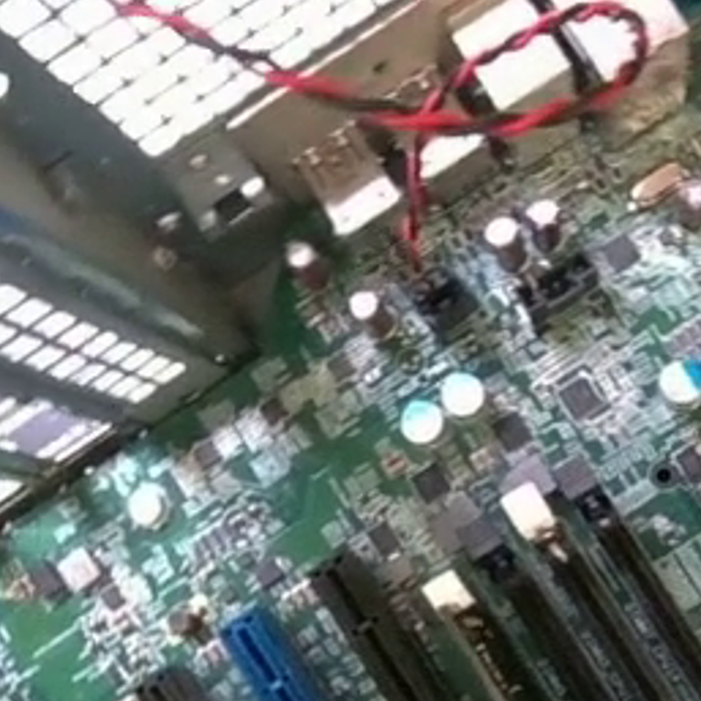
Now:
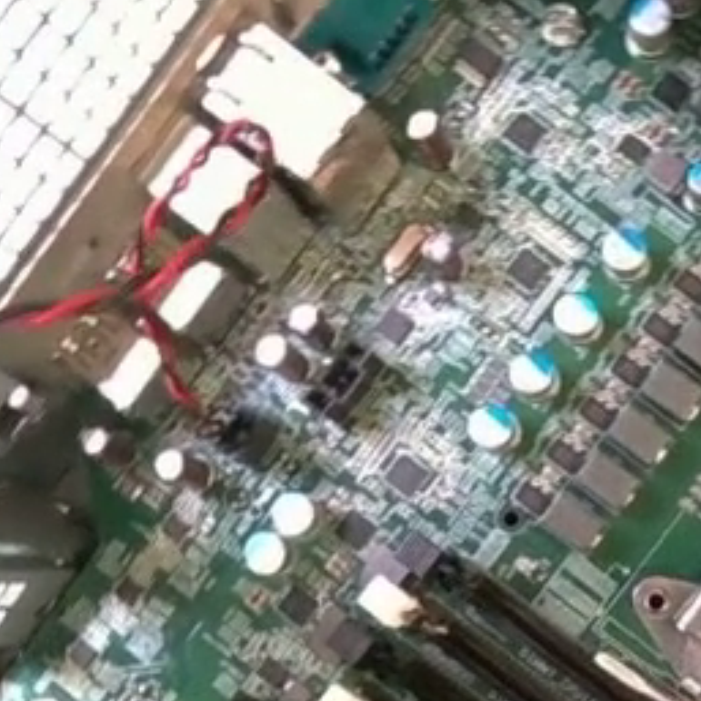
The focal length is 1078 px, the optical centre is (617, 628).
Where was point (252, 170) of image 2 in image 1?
[557, 53]
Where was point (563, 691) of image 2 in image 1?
[654, 656]
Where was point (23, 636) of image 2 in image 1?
[156, 416]
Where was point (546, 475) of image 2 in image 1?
out of view
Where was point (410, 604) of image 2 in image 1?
[549, 521]
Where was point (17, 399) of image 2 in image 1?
[250, 189]
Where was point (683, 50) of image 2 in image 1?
out of view
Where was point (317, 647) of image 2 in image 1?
[440, 530]
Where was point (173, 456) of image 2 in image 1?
[369, 298]
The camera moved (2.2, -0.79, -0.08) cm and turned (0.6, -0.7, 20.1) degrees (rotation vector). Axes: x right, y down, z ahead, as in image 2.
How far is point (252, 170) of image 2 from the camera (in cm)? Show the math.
In image 1: (557, 53)
Lens distortion: small
With the camera's turn undone = (557, 53) rotated by (-0.6, 0.7, -20.1) degrees = (380, 121)
Shift in x = 380 − 252 = 128 px
Pixels from centre = 380 − 617 = -237 px
Depth = (focal length × move right − pixels from centre × move ahead) / shift = (1078 × 2.2 − (-237) × (-0.08)) / 128 = (2371.6 − 18.96) / 128 = 2352.64 / 128 = 18.4 cm
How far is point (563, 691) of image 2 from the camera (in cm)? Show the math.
In image 1: (654, 656)
Lens distortion: small
With the camera's turn undone = (654, 656) rotated by (-0.6, 0.7, -20.1) degrees = (676, 650)
Shift in x = 676 − 563 = 113 px
Pixels from centre = 676 − 617 = 59 px
Depth = (focal length × move right − pixels from centre × move ahead) / shift = (1078 × 2.2 − 59 × (-0.08)) / 113 = (2371.6 − (-4.72)) / 113 = 2376.32 / 113 = 21.0 cm
